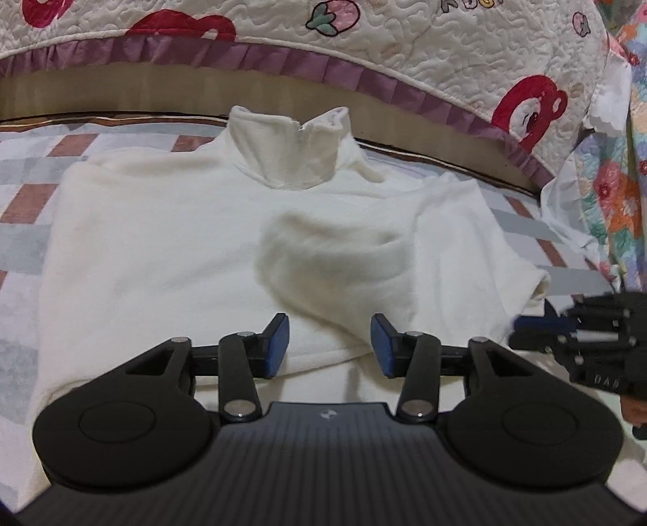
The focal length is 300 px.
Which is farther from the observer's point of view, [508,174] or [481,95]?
[508,174]

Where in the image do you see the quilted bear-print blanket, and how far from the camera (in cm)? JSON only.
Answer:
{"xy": [404, 36], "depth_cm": 37.9}

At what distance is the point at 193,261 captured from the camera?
8.94 inches

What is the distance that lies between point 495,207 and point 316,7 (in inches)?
18.50

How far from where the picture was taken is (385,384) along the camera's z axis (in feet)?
0.678

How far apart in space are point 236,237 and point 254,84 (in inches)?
11.86

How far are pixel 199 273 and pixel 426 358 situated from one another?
19.0cm

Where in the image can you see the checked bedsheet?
(24, 202)

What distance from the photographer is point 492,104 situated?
472 millimetres

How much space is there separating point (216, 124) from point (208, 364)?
1.407 feet

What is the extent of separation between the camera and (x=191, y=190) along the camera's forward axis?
28.0 centimetres

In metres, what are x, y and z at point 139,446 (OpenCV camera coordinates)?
(-0.037, 0.039, 0.042)

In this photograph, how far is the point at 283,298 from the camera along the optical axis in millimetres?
223

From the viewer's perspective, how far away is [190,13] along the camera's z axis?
11.76 inches

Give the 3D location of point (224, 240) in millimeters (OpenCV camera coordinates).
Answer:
(-89, -10, 253)

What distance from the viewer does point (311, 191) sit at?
0.333 metres

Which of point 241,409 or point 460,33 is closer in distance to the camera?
point 241,409

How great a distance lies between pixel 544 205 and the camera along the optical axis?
0.590 meters

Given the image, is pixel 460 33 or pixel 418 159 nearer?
pixel 460 33
